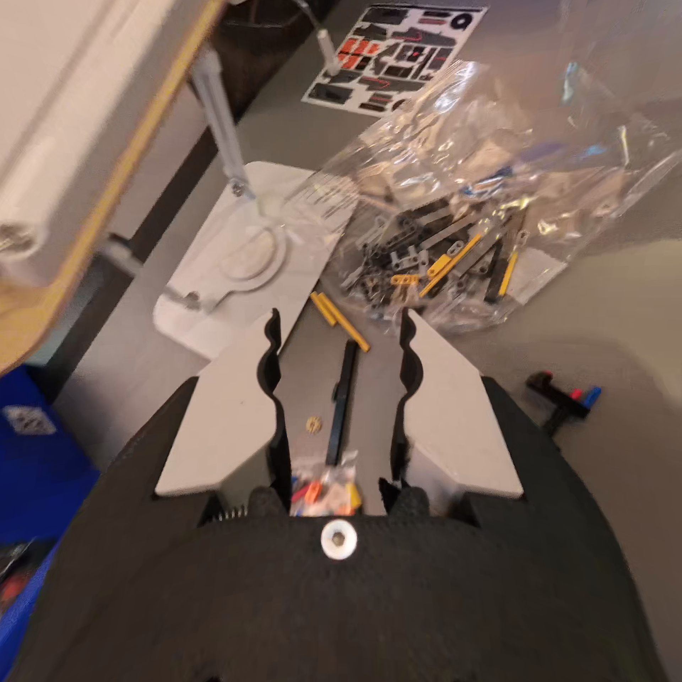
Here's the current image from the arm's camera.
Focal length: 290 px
- Measure the straight-line distance from pixel (634, 159) to the small tan gear at (314, 424). No need to be exact.
- 331 millimetres.
- Checking: how far is the long black beam at (342, 398) from my camera right now? No need to be exact.
- 229 millimetres.
- What is the Euclidean distance between the long black beam at (342, 398) and pixel (232, 367)? No need to be exact.
- 144 millimetres.
- Say the depth of the small tan gear at (314, 424). No need to be exact.
- 235 millimetres.
- Judge whether pixel (634, 458) lies more than 80 millimetres away from the camera. Answer yes or no.
- Yes.
- Pixel (56, 67) vs pixel (138, 323): is the first one nearer the camera? Answer yes or no.
- Yes.
- Check if pixel (444, 444) is closer to camera than pixel (232, 367). Answer yes or no.
- Yes.
- Tell me how far it is between pixel (56, 67) and pixel (634, 458). No need to be exact.
- 358 millimetres.
